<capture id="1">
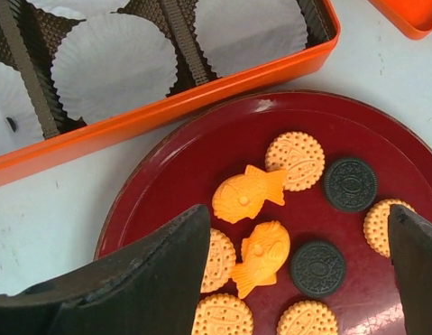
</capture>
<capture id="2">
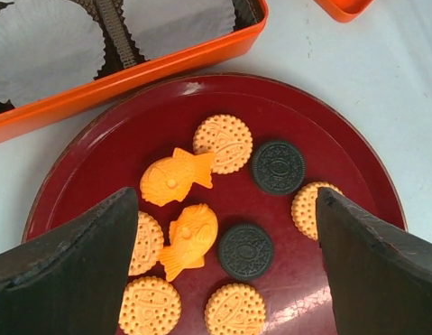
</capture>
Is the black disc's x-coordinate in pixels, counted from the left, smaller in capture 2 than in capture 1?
yes
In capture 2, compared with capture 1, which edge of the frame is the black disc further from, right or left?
right
